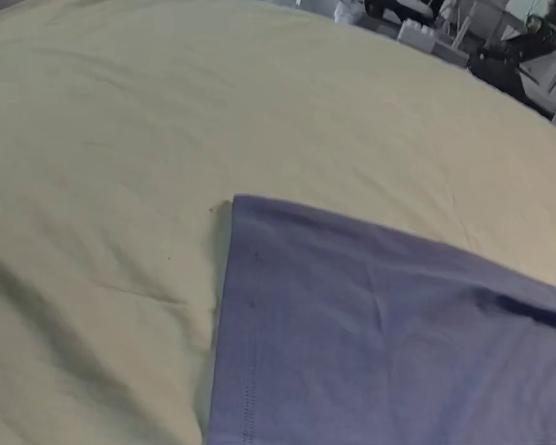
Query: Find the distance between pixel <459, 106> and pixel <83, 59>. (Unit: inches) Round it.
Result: 22 inches
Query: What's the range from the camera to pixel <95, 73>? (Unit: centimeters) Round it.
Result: 35 centimeters
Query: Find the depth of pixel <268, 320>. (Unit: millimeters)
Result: 187 millimeters
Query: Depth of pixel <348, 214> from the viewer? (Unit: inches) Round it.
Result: 10 inches
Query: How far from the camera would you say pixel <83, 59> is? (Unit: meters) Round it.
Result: 0.38 meters
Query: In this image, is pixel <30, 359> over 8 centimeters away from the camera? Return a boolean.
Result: true
